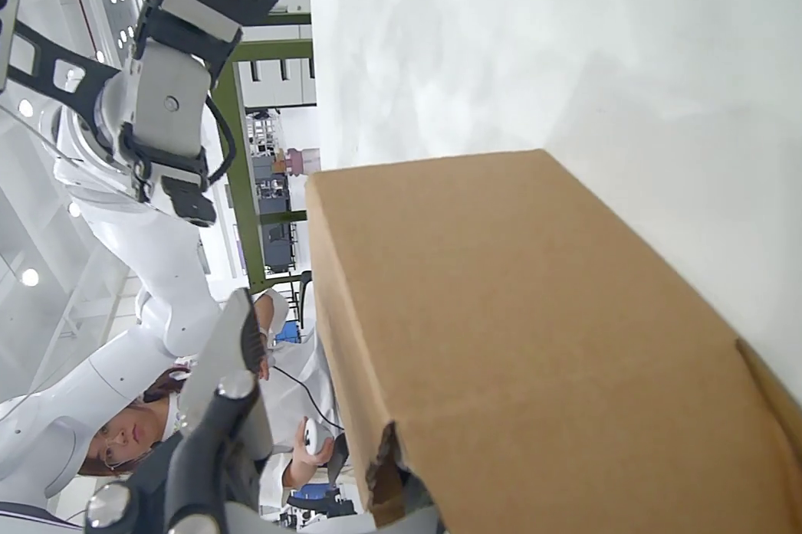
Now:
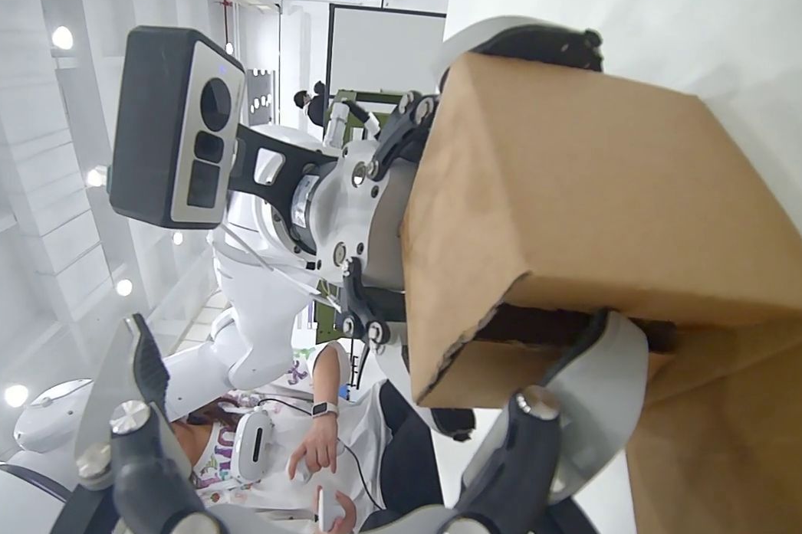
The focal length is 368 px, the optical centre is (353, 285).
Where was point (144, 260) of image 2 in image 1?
[42, 242]
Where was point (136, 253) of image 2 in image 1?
[30, 236]
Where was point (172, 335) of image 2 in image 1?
[102, 316]
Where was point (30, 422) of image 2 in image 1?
out of view
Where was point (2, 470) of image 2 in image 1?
out of view
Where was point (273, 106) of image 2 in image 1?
hidden
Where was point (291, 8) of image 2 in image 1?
out of view
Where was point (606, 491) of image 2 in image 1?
hidden
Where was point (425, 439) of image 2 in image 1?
hidden
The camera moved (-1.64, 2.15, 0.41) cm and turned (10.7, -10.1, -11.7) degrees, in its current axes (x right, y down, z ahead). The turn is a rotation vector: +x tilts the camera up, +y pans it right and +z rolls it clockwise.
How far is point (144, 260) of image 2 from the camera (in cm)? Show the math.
Match in image 1: (42, 242)
Lens distortion: too large to triangulate
Depth by eye ≈ 522.7 cm
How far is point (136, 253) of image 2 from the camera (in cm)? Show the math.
Match in image 1: (30, 236)
Lens distortion: too large to triangulate
Depth by eye ≈ 493.7 cm
